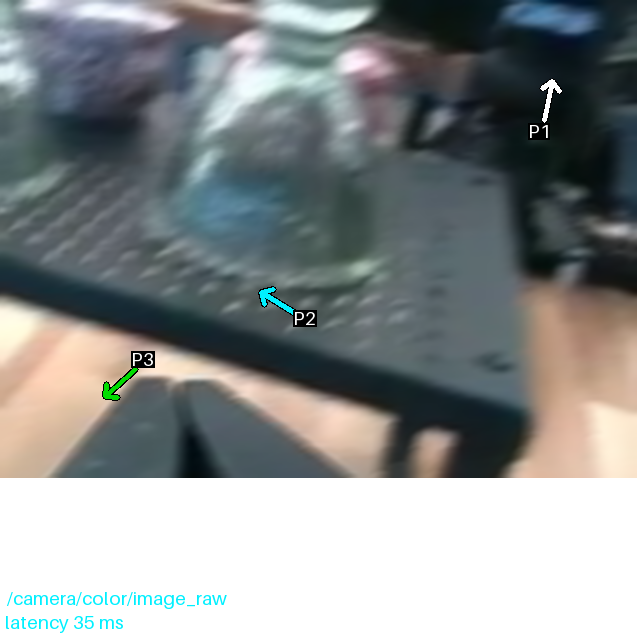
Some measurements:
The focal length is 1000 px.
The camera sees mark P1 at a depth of 63.4 centimetres.
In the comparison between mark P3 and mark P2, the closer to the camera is mark P2.
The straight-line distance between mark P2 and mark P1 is 42.2 centimetres.
